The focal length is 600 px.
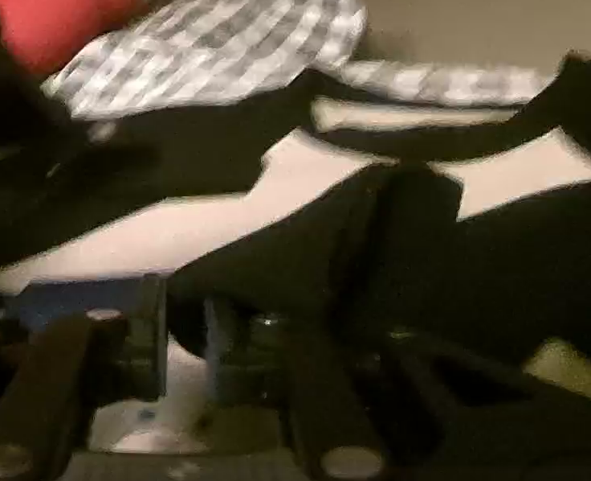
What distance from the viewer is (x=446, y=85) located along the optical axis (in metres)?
0.326

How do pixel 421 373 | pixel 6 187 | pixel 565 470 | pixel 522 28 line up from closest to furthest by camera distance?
pixel 565 470
pixel 421 373
pixel 6 187
pixel 522 28

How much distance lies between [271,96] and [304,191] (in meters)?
0.082

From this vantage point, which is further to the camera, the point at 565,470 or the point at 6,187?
the point at 6,187

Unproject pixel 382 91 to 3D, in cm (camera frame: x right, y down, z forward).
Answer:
(4.8, -7.8, 31.1)

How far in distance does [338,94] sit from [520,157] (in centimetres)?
11.0

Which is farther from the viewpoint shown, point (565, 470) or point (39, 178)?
point (39, 178)

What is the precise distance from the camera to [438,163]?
248 mm

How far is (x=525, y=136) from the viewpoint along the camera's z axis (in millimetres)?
245

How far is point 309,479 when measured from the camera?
0.196 ft

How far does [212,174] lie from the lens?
27.7 centimetres

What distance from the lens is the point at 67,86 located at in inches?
16.42

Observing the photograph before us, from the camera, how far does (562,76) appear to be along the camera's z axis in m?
0.257

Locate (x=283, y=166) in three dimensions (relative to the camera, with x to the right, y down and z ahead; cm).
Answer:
(-0.6, -3.3, 27.2)

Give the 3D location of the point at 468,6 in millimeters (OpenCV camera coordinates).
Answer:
(433, -535, 1315)

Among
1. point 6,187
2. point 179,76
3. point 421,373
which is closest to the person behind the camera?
point 421,373

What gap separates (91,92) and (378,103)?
229 millimetres

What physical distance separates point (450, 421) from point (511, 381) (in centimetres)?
1.5

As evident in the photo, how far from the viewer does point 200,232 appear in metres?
0.252

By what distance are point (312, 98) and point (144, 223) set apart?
110 mm

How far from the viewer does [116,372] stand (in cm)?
9.4

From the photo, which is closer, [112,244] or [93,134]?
[93,134]

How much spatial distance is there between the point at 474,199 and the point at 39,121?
0.177 meters
